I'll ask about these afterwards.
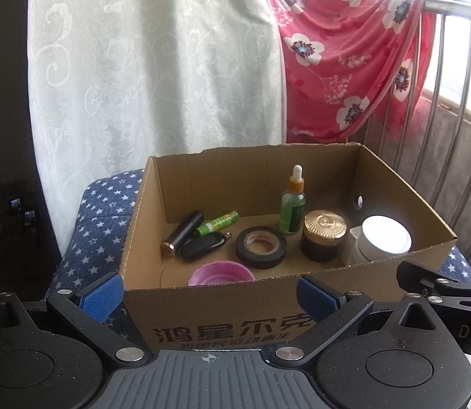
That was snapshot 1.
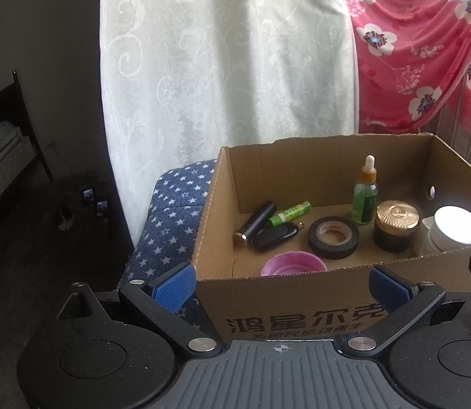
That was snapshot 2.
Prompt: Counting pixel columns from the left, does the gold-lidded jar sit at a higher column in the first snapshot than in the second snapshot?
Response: no

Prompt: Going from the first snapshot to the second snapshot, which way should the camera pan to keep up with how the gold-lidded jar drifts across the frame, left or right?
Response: right

